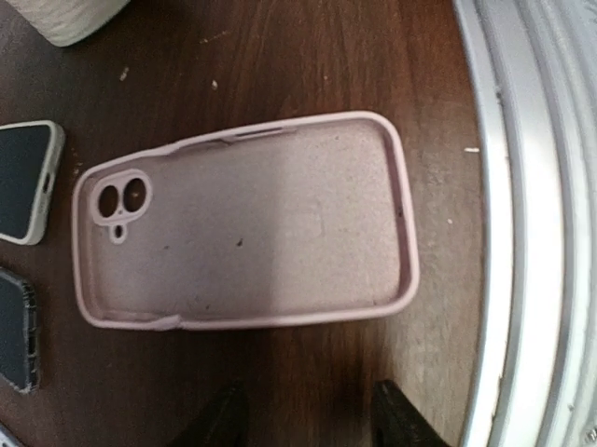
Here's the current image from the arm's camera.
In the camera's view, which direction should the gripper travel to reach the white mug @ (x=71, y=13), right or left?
Left

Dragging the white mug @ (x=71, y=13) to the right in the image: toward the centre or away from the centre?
Toward the centre

